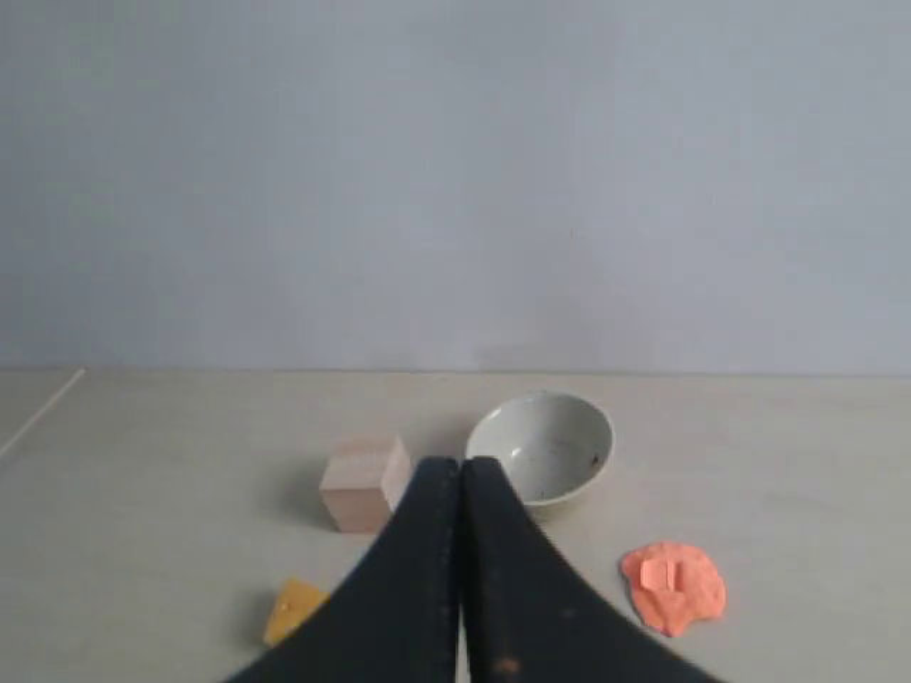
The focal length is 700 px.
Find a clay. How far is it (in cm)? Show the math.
Location: (678, 589)
Edge pixels: (634, 602), (715, 566)
Apparent size = sqrt((715 - 634)^2 + (602 - 566)^2) = 89 px
True size ≈ 6.5 cm
Distance = focal length * true size / apparent size = 700 * 6.5 / 89 = 51.1 cm
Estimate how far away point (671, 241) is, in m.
0.599
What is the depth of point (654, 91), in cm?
52.4
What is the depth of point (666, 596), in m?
0.508
